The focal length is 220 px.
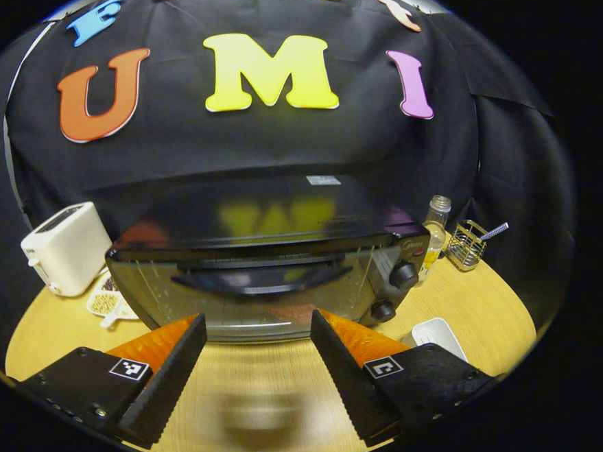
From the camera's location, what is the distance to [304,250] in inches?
6.63

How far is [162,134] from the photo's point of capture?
0.387 metres

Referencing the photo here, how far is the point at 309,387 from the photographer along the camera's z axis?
0.645 ft

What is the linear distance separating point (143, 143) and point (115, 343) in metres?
0.479

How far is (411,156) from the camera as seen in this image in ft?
1.954

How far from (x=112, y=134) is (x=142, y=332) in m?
0.508

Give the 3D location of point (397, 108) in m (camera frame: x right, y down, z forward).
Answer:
(0.305, -0.386, 0.517)

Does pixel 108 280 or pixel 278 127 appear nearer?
pixel 108 280

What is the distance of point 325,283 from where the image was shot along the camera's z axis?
191 mm

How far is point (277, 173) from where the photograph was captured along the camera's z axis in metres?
0.507

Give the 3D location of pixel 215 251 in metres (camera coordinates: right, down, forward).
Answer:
(-0.064, 0.022, 0.152)

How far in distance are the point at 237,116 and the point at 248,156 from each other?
0.377ft

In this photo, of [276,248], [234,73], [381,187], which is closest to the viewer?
[276,248]

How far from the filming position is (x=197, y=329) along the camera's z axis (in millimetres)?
111

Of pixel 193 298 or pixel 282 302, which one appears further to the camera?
pixel 282 302

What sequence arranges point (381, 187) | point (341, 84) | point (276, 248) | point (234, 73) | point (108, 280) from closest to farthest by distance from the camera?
1. point (276, 248)
2. point (108, 280)
3. point (234, 73)
4. point (341, 84)
5. point (381, 187)

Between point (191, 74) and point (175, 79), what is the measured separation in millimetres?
41

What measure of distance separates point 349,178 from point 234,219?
0.223 meters

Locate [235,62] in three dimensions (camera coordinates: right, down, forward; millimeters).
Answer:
(-131, -452, 369)

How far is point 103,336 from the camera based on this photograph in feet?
0.629

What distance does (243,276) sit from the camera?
16.4 cm

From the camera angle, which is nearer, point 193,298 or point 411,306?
point 193,298

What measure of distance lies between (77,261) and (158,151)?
13.16 inches
